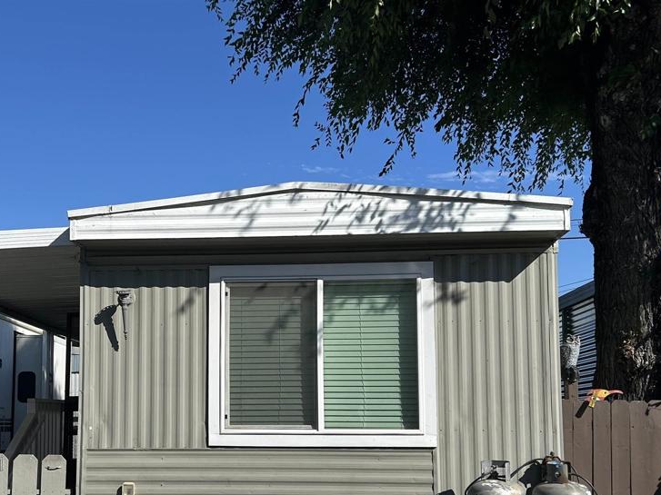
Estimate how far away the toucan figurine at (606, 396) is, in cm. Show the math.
Opposite edges: (587, 404), (622, 391)
Physical size ≈ 26.8 cm
Size in the image = √((622 − 587)² + (404 − 391)²) = 37 px
Focal length ≈ 830 px
Depth = focal length × physical size ÷ size in the image = 830 × 26.8 ÷ 37 = 601.2 cm
